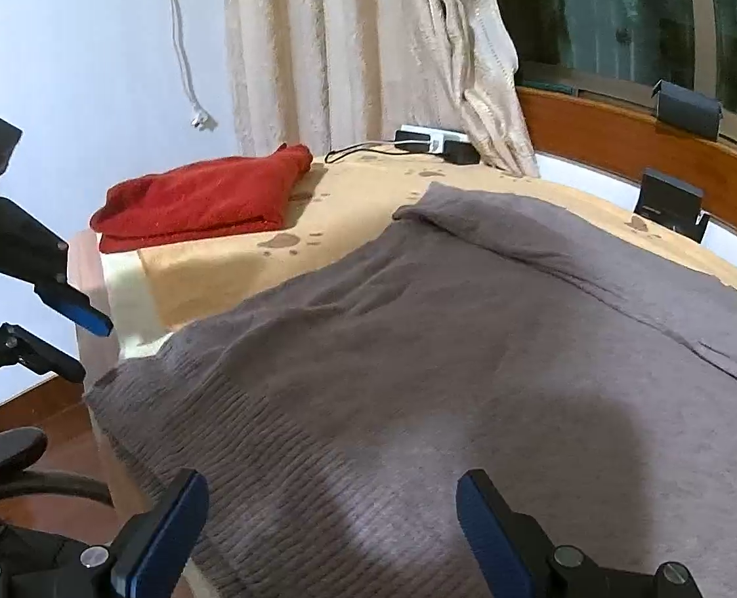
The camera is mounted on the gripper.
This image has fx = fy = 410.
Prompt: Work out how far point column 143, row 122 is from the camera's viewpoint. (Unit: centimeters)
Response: 106 centimeters

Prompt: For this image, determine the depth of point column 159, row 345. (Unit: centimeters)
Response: 25 centimeters

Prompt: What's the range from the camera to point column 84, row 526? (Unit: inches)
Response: 32 inches

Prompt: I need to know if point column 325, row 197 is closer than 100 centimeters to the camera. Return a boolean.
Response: true

